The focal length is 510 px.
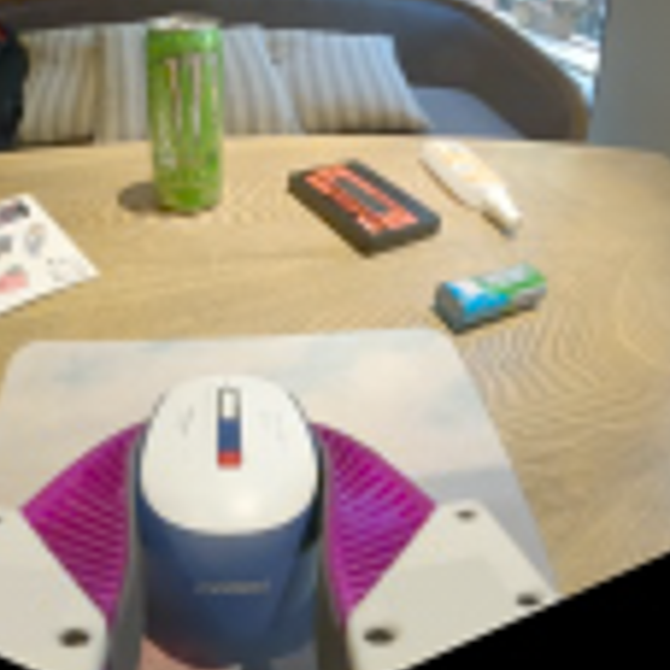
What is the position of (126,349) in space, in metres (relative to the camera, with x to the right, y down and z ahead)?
(-0.120, 0.011, 0.284)

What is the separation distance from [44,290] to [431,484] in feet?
0.894

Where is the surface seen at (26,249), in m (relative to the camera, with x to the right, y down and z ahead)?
(-0.233, -0.059, 0.337)

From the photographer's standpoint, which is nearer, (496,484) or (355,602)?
(355,602)

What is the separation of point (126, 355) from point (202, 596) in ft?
0.647

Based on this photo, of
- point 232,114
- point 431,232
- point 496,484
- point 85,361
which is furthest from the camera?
point 232,114

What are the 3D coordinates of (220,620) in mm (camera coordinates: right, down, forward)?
(-25, 78, 121)

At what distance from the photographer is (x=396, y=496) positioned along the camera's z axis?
11.9cm

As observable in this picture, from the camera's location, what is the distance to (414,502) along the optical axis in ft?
0.378

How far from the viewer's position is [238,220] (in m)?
0.405

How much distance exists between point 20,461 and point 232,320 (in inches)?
6.10

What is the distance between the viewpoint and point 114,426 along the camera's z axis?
0.245 meters

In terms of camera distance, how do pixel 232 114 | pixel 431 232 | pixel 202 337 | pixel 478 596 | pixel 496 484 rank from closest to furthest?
pixel 478 596 < pixel 496 484 < pixel 202 337 < pixel 431 232 < pixel 232 114

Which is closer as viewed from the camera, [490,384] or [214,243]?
[490,384]

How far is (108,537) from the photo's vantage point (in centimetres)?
9.4

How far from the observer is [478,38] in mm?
1319

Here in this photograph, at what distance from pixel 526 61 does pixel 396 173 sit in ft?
3.306

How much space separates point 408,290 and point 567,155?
1.387 ft

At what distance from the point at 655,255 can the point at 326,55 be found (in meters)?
1.048

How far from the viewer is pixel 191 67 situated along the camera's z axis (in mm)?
323

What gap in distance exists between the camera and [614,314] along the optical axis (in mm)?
368

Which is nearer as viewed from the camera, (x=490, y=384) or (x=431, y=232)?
(x=490, y=384)

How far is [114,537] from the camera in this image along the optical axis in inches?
3.70
